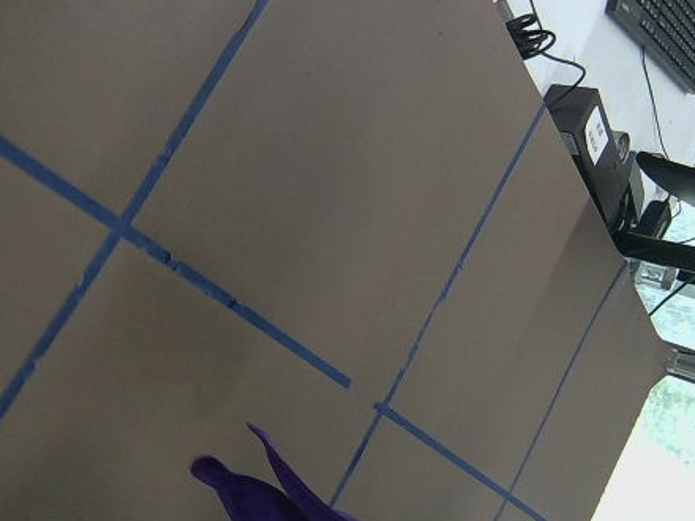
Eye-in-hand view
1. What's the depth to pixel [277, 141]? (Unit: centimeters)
Approx. 57.1 centimeters.
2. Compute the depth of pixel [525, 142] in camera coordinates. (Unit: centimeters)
Approx. 86.3 centimeters.
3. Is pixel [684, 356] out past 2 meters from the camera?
No.
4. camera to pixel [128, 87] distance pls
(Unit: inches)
Approx. 18.2 inches.
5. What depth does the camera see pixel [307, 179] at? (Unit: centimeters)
Approx. 60.8 centimeters.
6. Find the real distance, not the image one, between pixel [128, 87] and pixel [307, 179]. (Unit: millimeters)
Approx. 187 millimeters.
